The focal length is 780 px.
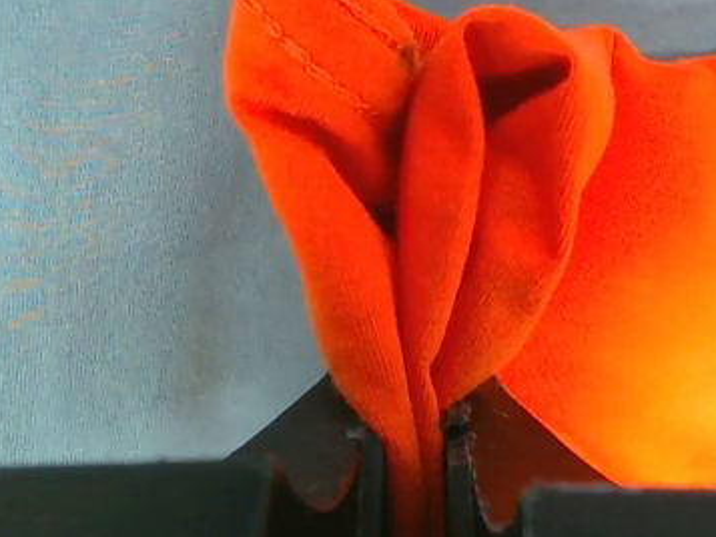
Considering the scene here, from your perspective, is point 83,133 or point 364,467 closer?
point 364,467

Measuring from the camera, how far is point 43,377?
189 millimetres

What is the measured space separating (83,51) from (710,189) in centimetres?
13.7

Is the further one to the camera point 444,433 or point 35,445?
point 35,445

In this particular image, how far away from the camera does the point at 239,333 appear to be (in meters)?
0.19

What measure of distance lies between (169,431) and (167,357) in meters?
0.02

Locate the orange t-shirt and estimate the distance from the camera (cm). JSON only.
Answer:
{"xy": [690, 281], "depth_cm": 16.7}

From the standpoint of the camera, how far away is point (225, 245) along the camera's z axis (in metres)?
0.18

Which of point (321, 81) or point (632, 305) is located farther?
point (632, 305)

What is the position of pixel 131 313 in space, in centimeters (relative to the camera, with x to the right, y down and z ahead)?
(-5.2, 1.0, 18.6)

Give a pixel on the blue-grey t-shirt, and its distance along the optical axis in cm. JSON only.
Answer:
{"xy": [29, 121], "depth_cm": 17.0}

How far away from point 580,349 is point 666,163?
44mm

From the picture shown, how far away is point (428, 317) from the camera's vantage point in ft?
0.34

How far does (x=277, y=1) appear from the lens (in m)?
0.12

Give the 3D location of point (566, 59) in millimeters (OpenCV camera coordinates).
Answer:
(36, -36, 130)

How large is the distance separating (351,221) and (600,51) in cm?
7.4

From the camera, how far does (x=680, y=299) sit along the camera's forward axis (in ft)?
0.55

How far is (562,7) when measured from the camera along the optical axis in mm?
180

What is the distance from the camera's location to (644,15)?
0.18 meters
